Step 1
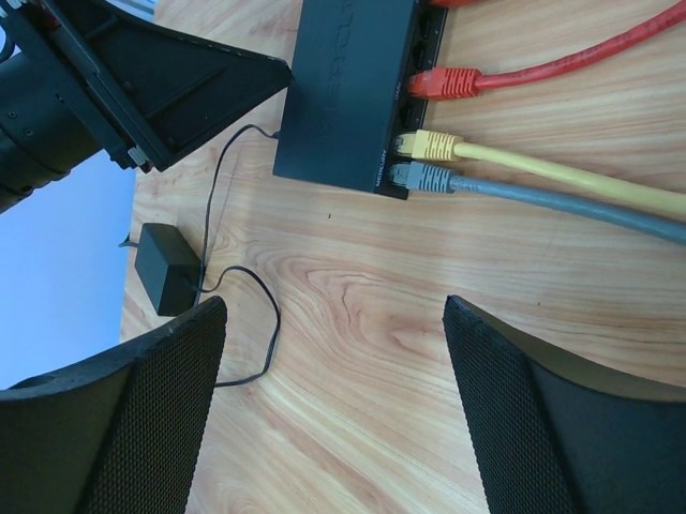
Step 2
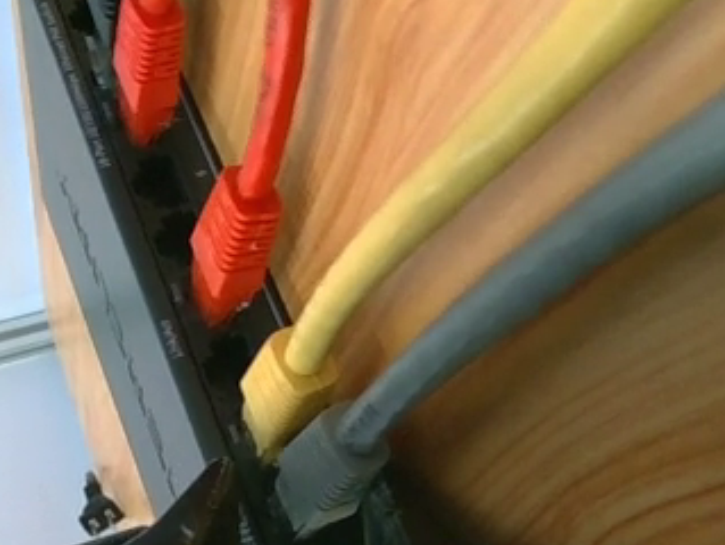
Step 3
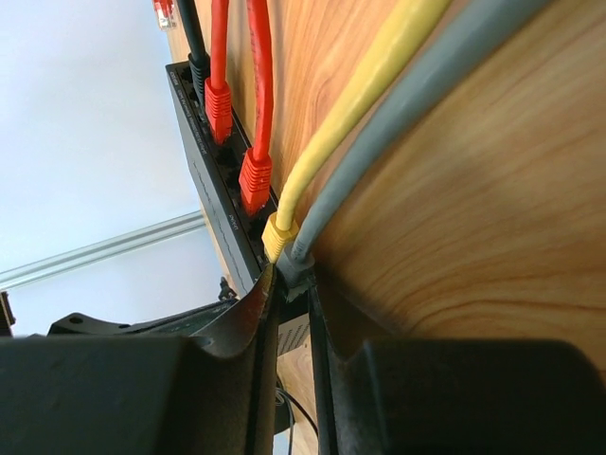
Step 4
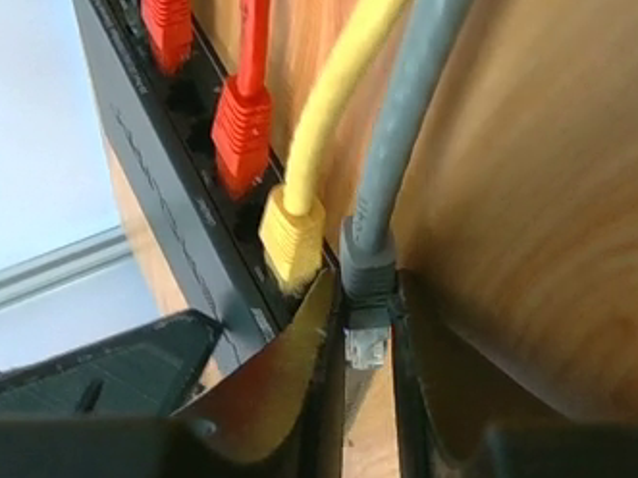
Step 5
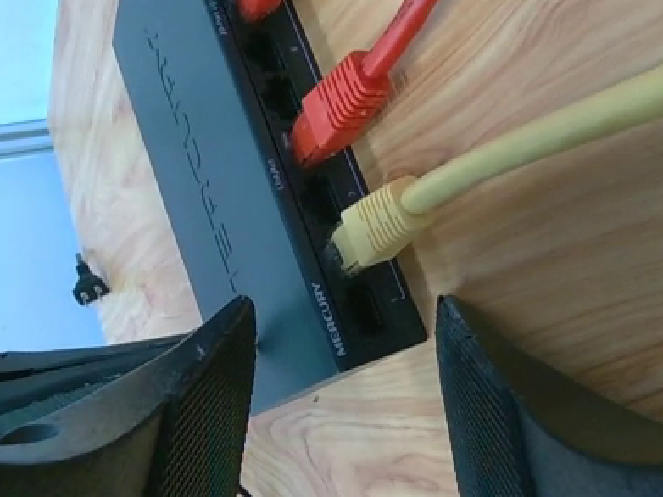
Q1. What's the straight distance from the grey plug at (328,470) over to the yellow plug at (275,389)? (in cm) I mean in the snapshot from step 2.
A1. around 1.5 centimeters

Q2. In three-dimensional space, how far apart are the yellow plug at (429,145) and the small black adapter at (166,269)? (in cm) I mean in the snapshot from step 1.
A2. around 29.3 centimeters

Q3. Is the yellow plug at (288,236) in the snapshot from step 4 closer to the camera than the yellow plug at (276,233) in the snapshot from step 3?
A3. no

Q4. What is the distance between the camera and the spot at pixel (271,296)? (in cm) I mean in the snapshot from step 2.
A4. around 16.9 centimeters

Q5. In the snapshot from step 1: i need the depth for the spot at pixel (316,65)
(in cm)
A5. around 24.7 centimeters

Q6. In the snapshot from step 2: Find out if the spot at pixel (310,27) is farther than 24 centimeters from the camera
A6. no

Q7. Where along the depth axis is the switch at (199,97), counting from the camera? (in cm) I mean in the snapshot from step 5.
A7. around 19.1 centimeters

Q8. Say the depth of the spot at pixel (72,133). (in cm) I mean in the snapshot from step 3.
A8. around 43.4 centimeters

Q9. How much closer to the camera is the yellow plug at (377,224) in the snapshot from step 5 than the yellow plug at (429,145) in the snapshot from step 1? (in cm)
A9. 5.2 centimeters

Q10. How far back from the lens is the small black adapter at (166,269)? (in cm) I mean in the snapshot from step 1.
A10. around 39.0 centimeters

